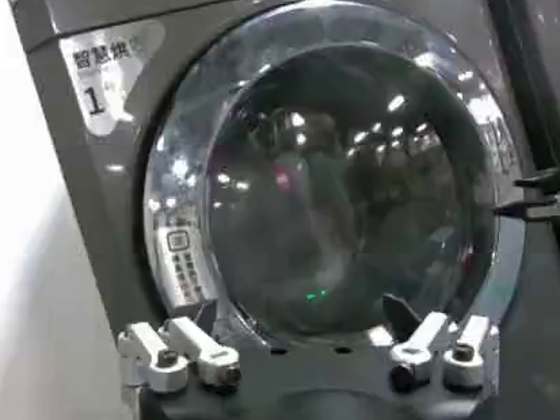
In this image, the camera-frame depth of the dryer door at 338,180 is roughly 63.0 cm.
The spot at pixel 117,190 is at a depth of 52.0 cm.
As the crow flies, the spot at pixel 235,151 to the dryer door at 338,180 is 15.3 cm.
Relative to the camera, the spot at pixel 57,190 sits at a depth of 122.5 cm.
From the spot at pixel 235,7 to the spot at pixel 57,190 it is 89.6 cm.
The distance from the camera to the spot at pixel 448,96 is 60.4 cm.
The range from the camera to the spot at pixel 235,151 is 58.2 cm.
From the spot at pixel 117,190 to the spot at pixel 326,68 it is 30.2 cm.
